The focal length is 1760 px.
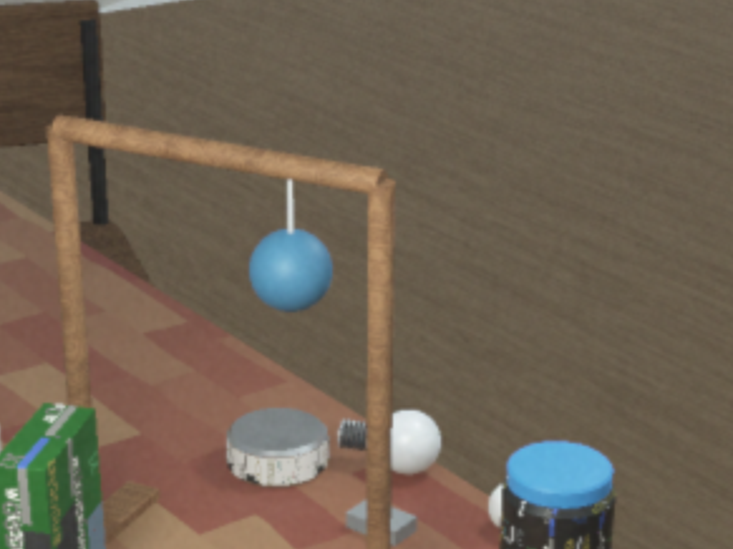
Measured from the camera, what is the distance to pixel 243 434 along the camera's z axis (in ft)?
4.82

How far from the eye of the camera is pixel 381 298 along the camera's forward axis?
117.1 cm

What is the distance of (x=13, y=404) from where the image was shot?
159.4 centimetres

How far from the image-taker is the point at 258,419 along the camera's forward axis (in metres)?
1.49

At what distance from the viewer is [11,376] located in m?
1.65

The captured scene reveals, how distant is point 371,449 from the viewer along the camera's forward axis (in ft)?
4.00

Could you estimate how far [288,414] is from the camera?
4.930 feet

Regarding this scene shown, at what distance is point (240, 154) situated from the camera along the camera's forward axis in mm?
1180
